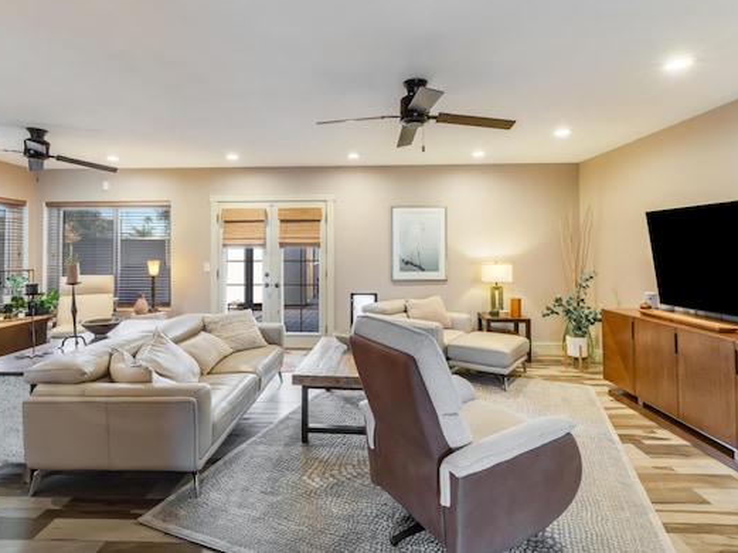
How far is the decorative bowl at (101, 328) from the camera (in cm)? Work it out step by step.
Opposite edges: (81, 325), (120, 320)
Real size ≈ 29.9 cm
Size in the image = √((120 - 81)² + (325 - 320)²) = 39 px
Focal length ≈ 410 px
Distance from the camera = focal length × real size / size in the image = 410 × 29.9 / 39 = 314.3 cm
